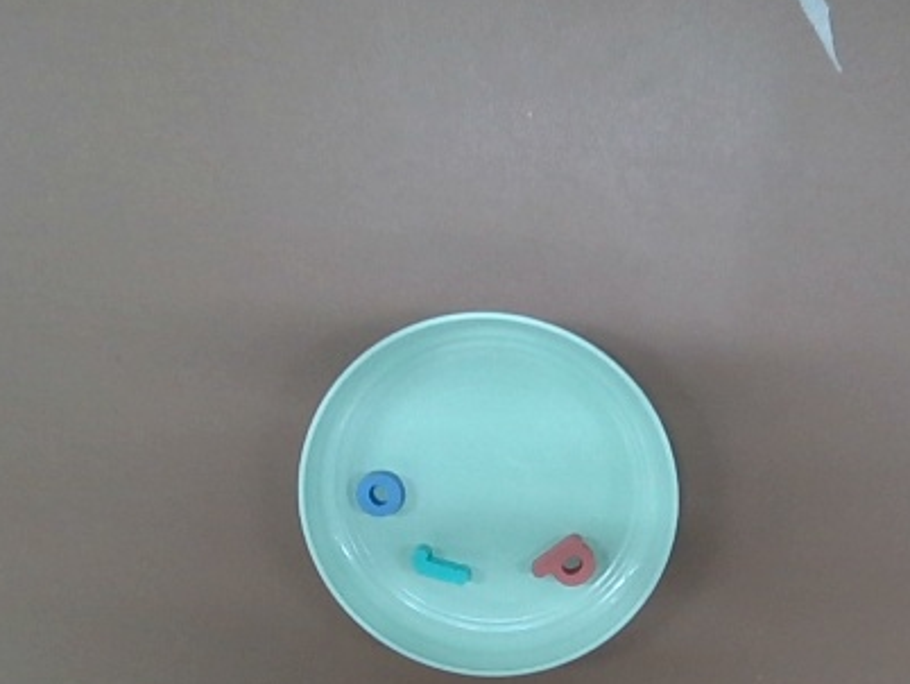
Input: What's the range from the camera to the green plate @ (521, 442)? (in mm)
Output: Maybe 469 millimetres.
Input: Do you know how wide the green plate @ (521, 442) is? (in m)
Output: Looks like 0.197 metres.
